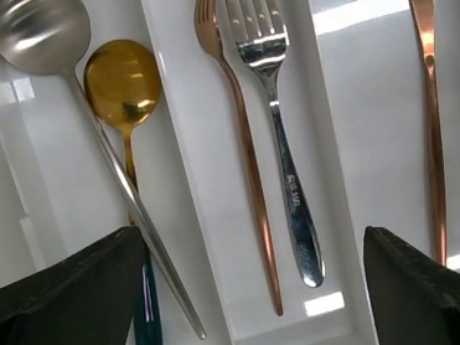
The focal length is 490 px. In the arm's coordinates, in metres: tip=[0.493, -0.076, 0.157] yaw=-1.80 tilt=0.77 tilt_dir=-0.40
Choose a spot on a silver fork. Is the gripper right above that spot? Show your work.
Silver fork: at (260, 40)
Where the gripper would land: (221, 183)
Gap right in the picture: about 0.021 m
Gap up in the picture: about 0.078 m
Picture right, in the arm's axes = (cos(yaw), sin(yaw)) = (cos(-1.80), sin(-1.80)) = (-0.227, -0.974)
Picture up, in the arm's axes = (-sin(yaw), cos(yaw)) = (0.974, -0.227)
Move = gap right * picture right + gap up * picture up = 0.021 * (-0.227, -0.974) + 0.078 * (0.974, -0.227) = (0.071, -0.038) m
New position = tip + move = (0.493, -0.076) + (0.071, -0.038) = (0.564, -0.114) m
Length of the move = sqrt(0.071^2 + (-0.038)^2) = 0.081 m
Lined up (within 0.02 m)? 0.081 >= 0.02, so no
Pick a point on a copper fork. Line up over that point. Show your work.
Copper fork: at (206, 22)
Where the gripper would land: (221, 183)
Gap right in the picture: about -0.007 m
Gap up in the picture: about 0.087 m
Picture right, in the arm's axes = (cos(yaw), sin(yaw)) = (cos(-1.80), sin(-1.80)) = (-0.227, -0.974)
Picture up, in the arm's axes = (-sin(yaw), cos(yaw)) = (0.974, -0.227)
Move = gap right * picture right + gap up * picture up = -0.007 * (-0.227, -0.974) + 0.087 * (0.974, -0.227) = (0.086, -0.013) m
New position = tip + move = (0.493, -0.076) + (0.086, -0.013) = (0.579, -0.089) m
Length of the move = sqrt(0.086^2 + (-0.013)^2) = 0.087 m
Already lined up (within 0.02 m)? 0.087 >= 0.02, so no
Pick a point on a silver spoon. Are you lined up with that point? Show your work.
Silver spoon: at (35, 19)
Where the gripper would land: (221, 183)
Gap right in the picture: about -0.089 m
Gap up in the picture: about 0.085 m
Picture right, in the arm's axes = (cos(yaw), sin(yaw)) = (cos(-1.80), sin(-1.80)) = (-0.227, -0.974)
Picture up, in the arm's axes = (-sin(yaw), cos(yaw)) = (0.974, -0.227)
Move = gap right * picture right + gap up * picture up = -0.089 * (-0.227, -0.974) + 0.085 * (0.974, -0.227) = (0.103, 0.067) m
New position = tip + move = (0.493, -0.076) + (0.103, 0.067) = (0.596, -0.009) m
Length of the move = sqrt(0.103^2 + 0.067^2) = 0.123 m
Lined up (within 0.02 m)? 0.123 >= 0.02, so no
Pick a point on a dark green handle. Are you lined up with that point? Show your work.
Dark green handle: at (148, 331)
Where the gripper would land: (221, 183)
Gap right in the picture: about -0.044 m
Gap up in the picture: about -0.084 m
Picture right, in the arm's axes = (cos(yaw), sin(yaw)) = (cos(-1.80), sin(-1.80)) = (-0.227, -0.974)
Picture up, in the arm's axes = (-sin(yaw), cos(yaw)) = (0.974, -0.227)
Move = gap right * picture right + gap up * picture up = -0.044 * (-0.227, -0.974) + (-0.084) * (0.974, -0.227) = (-0.072, 0.062) m
New position = tip + move = (0.493, -0.076) + (-0.072, 0.062) = (0.421, -0.014) m
Length of the move = sqrt((-0.072)^2 + 0.062^2) = 0.095 m
Lined up (within 0.02 m)? 0.095 >= 0.02, so no
